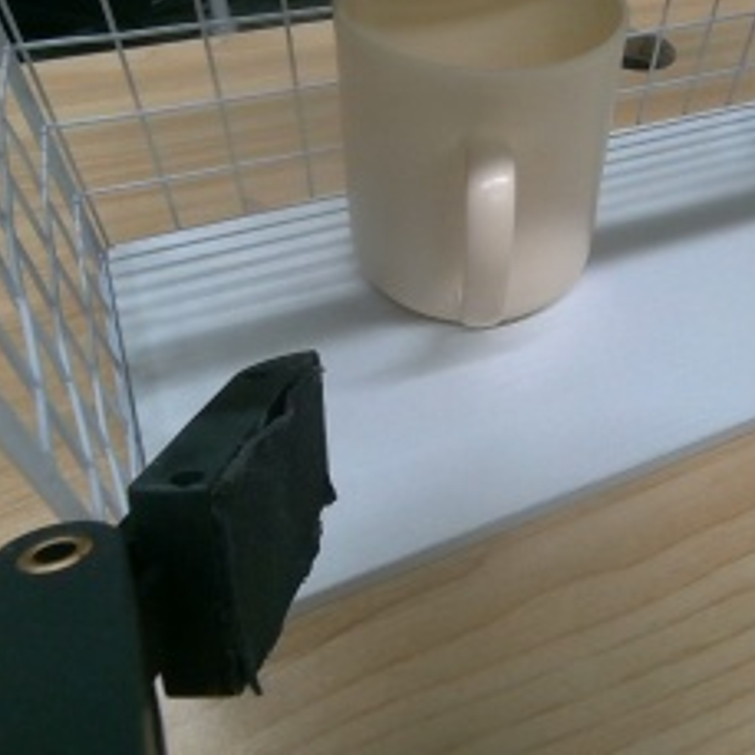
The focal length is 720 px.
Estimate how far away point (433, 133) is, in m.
0.182
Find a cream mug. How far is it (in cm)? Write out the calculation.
Position in the image: (479, 47)
Endpoints: (344, 145), (604, 145)
Span in the image = 604 − 344 = 260 px
True span ≈ 7.4 cm
Depth = focal length × true span / span in the image = 720 × 7.4 / 260 = 20.5 cm
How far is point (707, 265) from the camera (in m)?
0.266
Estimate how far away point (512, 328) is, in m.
0.240
